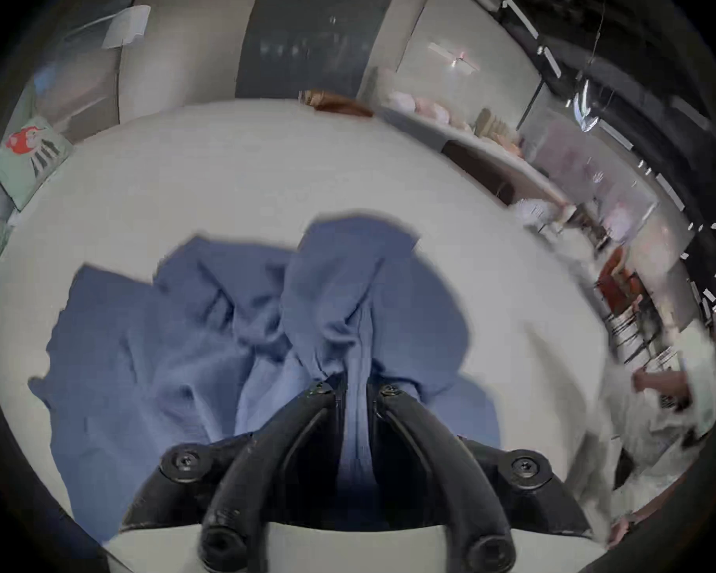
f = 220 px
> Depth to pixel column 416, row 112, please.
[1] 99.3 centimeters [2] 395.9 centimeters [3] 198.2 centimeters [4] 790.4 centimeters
[3]
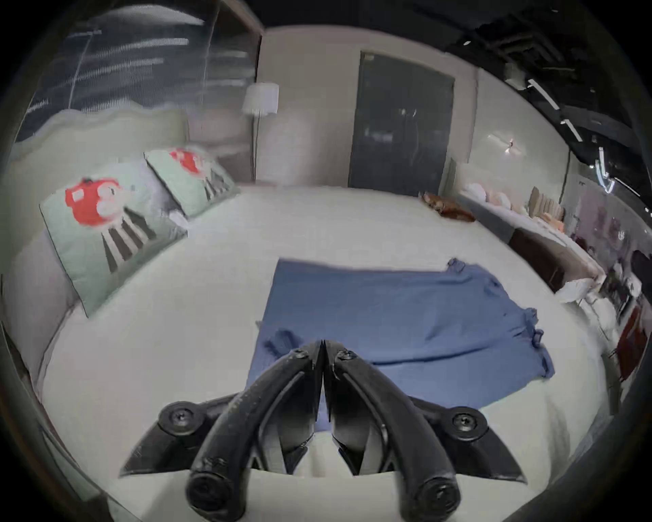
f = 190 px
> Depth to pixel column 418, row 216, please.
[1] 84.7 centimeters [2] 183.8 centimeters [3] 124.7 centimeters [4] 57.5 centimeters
[1]
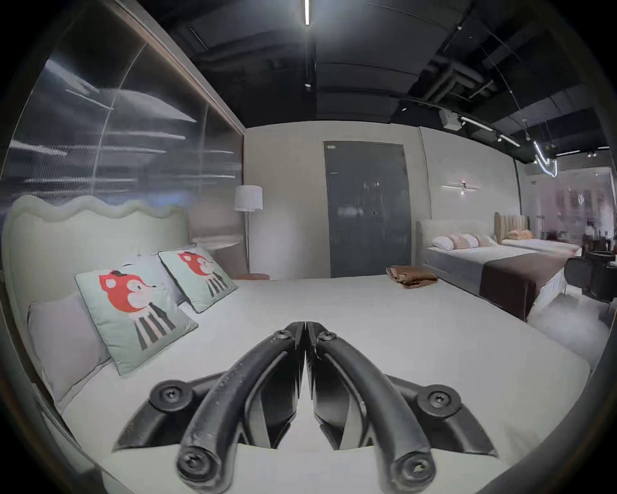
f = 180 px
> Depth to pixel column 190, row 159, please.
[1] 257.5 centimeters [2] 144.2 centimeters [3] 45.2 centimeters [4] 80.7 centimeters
[2]
